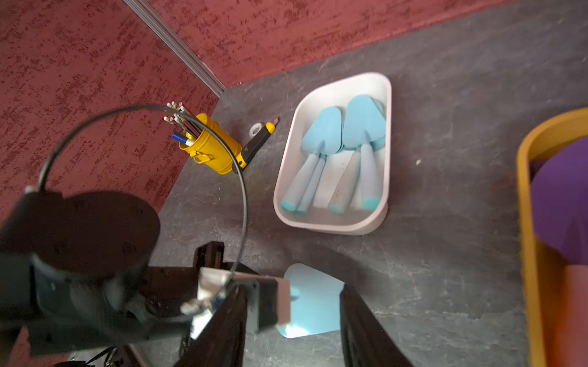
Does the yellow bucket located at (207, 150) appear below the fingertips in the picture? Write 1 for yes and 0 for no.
0.

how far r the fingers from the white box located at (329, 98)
Around 36 cm.

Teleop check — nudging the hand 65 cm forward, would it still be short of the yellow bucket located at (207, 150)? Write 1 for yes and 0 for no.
0

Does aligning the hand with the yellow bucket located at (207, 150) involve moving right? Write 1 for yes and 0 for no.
0

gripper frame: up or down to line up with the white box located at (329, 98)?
Up.

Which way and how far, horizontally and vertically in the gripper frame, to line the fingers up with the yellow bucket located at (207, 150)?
19 cm left and 7 cm down.

